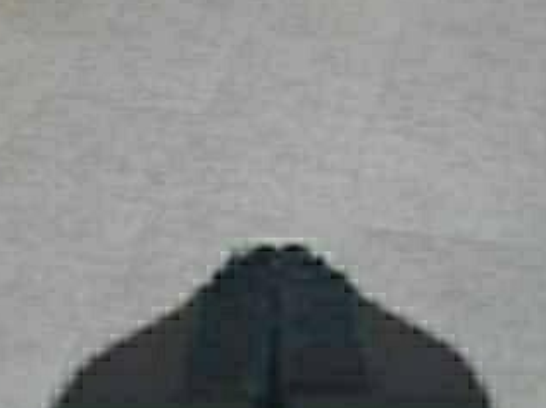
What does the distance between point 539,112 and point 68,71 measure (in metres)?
1.000

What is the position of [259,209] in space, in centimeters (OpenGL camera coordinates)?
(-2.4, -0.9, -191.8)

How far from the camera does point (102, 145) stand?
2.119 m

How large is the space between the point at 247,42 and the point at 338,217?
2.521 feet

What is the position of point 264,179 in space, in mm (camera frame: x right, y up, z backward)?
(-16, 43, -2005)

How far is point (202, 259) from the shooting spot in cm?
179.0

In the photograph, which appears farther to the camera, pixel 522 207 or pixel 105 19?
pixel 105 19

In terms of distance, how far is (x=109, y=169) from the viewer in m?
2.036

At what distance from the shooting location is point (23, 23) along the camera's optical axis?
8.634 ft

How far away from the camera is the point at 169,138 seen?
7.020ft

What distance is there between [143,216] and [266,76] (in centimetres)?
59.3

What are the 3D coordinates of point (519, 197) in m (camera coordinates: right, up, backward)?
(0.435, 0.012, -1.943)

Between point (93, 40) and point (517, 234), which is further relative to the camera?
point (93, 40)

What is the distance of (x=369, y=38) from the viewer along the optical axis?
2.539 metres

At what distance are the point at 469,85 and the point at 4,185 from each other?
982mm

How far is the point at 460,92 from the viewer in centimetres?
230.1

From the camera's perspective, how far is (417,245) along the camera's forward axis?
1.818 meters

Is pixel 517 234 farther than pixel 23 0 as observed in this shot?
No

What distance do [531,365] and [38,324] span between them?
0.720 metres

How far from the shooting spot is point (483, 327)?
1629mm

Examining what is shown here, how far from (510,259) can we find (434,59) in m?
0.781
